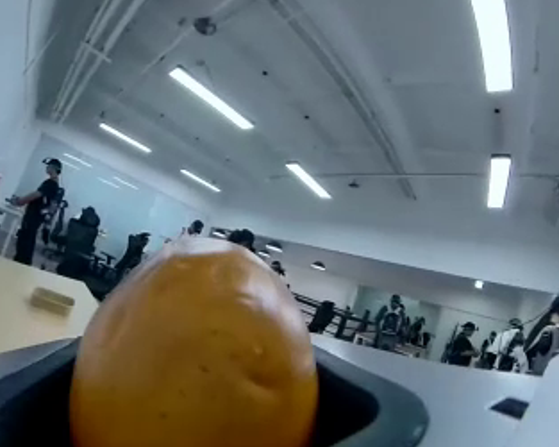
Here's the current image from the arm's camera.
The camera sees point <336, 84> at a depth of 111.7 inches.
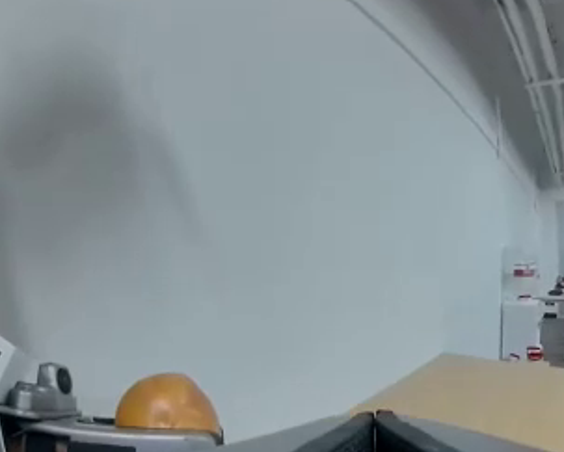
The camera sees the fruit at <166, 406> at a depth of 5.5 inches.
